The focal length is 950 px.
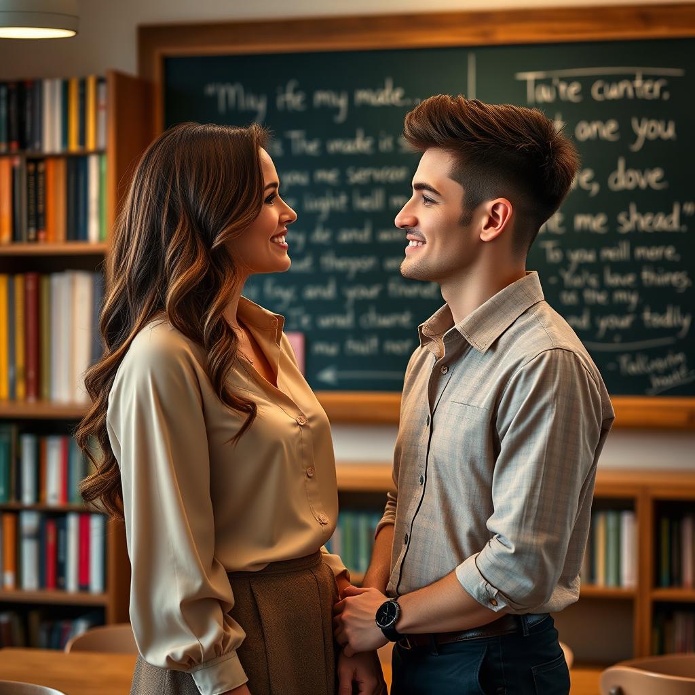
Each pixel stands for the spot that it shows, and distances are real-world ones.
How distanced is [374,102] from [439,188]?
6.12 feet

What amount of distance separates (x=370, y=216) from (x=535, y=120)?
186 cm

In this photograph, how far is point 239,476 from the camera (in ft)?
4.83

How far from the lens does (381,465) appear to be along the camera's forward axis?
3.38 m

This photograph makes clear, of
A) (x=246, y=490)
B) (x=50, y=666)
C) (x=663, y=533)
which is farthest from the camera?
(x=663, y=533)

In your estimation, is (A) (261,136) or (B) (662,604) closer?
(A) (261,136)

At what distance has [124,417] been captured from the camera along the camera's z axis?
1.40 metres

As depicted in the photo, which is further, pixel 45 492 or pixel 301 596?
pixel 45 492

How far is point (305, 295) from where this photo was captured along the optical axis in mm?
3453

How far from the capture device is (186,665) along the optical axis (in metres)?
1.39

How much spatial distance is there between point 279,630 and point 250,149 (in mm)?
779

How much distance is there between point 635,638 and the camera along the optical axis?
305cm

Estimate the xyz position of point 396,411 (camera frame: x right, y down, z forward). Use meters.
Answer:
(0.17, 0.23, 3.32)

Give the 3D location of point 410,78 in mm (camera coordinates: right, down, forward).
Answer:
(221, -939, 3303)

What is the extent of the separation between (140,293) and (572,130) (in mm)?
2123

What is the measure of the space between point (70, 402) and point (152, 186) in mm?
1978

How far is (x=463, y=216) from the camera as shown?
1560 millimetres

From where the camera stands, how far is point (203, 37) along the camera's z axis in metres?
3.40

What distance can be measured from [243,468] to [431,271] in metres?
0.45

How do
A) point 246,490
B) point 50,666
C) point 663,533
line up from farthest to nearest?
1. point 663,533
2. point 50,666
3. point 246,490

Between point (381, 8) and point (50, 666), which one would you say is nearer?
point (50, 666)

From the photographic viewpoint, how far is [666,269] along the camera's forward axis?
3.22 metres

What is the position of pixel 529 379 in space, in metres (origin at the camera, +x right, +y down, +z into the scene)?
(0.27, 0.05, 1.38)
